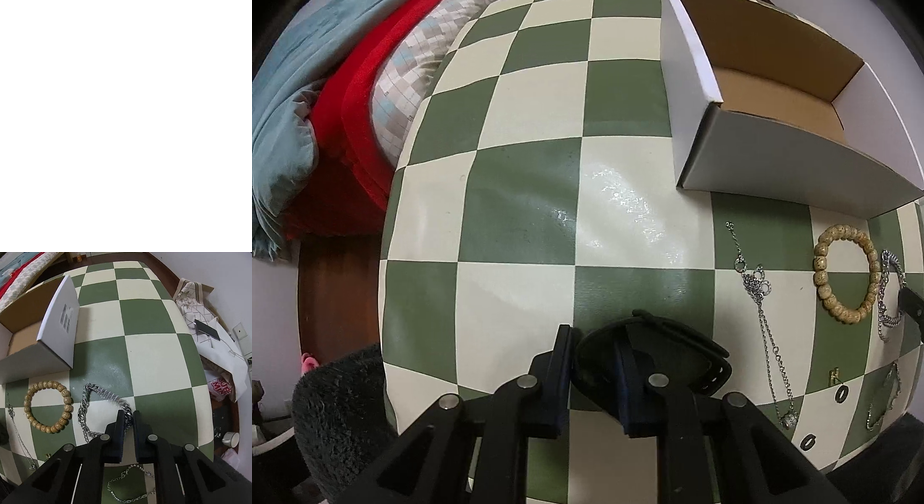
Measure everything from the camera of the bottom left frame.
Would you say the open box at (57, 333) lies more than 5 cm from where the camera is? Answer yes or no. Yes.
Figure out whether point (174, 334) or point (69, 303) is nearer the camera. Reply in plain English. Comparing point (69, 303) with point (174, 334), the nearer to the camera is point (69, 303).
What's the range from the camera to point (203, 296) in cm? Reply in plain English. Point (203, 296) appears at a camera distance of 47.9 cm.
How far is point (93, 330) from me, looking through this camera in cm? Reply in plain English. Point (93, 330) sits 15.6 cm from the camera.
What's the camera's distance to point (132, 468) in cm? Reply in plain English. From where the picture was taken, point (132, 468) is about 11.1 cm away.
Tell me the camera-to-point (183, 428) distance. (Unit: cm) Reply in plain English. Measured from the camera, point (183, 428) is 12.3 cm away.
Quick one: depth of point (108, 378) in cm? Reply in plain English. From where the picture was taken, point (108, 378) is about 13.8 cm away.
